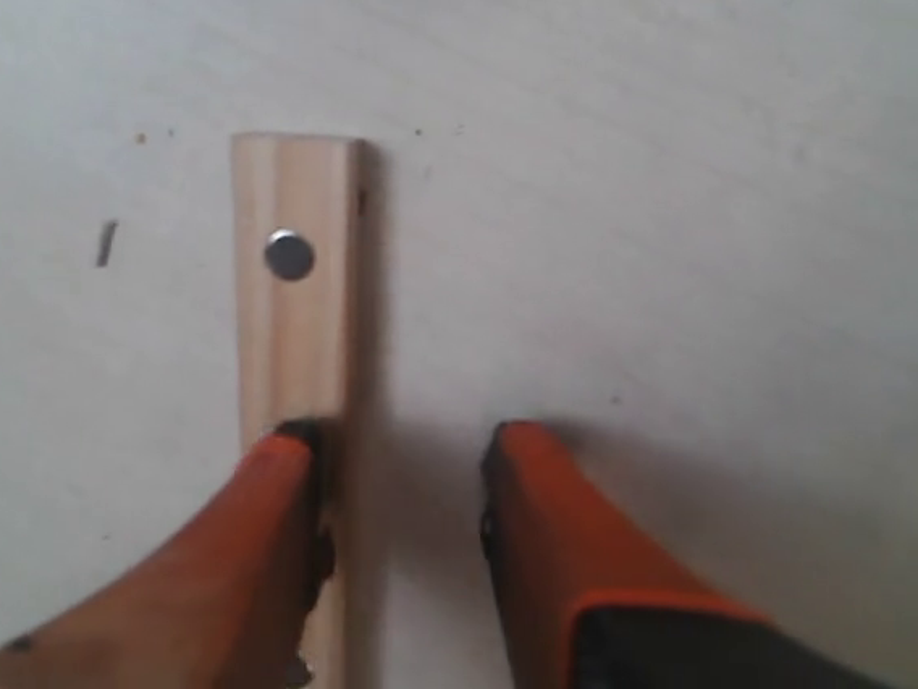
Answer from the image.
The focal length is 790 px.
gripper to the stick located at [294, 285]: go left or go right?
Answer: left
